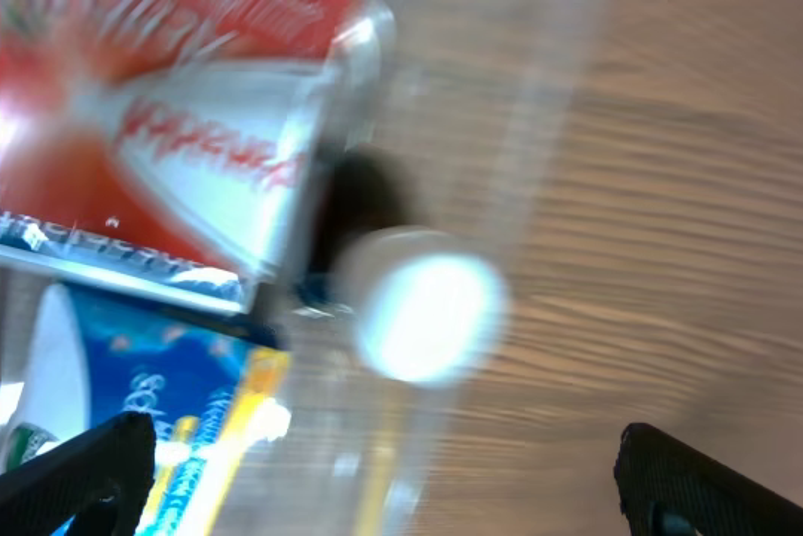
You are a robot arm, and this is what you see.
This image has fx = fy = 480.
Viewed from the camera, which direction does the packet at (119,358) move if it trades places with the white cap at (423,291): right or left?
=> Right.
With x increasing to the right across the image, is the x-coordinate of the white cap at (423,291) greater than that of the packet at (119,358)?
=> Yes.
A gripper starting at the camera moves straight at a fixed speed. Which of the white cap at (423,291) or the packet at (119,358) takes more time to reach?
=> The packet.
